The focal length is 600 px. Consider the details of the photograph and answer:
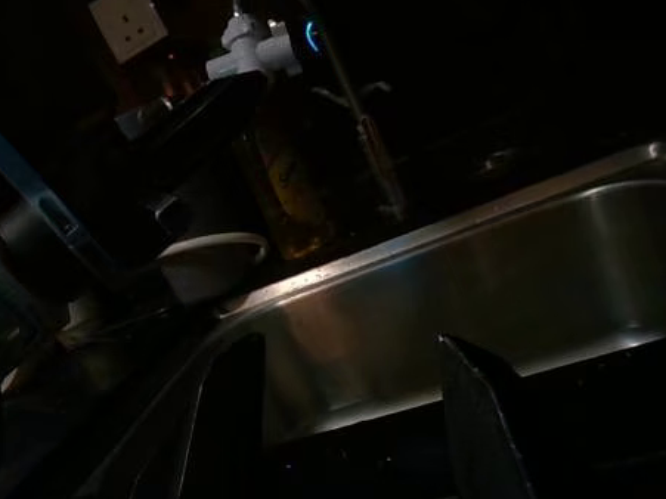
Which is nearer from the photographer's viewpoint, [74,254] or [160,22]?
[74,254]

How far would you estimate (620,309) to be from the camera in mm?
608

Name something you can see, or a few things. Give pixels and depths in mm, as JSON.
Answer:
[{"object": "faucet", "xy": [275, 42], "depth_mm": 523}]

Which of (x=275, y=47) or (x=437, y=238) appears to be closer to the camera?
(x=275, y=47)

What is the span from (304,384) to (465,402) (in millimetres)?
639

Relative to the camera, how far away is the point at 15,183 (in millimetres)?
225

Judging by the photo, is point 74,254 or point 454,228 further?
point 454,228

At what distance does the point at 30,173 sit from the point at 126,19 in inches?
23.25

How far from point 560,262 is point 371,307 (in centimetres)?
20.6

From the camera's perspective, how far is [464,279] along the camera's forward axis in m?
0.652

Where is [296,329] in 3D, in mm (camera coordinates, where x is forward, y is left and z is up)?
(705, 45, -95)

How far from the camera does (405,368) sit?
27.39 inches

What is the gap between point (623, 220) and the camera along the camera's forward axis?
57.4 cm

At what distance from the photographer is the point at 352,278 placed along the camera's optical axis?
679 mm

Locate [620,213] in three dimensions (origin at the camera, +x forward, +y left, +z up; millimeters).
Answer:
(574, -270, 34)

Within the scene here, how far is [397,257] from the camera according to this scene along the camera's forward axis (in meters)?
0.664

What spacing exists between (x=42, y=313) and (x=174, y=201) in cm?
7.3

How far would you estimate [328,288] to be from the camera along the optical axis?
68.9 cm
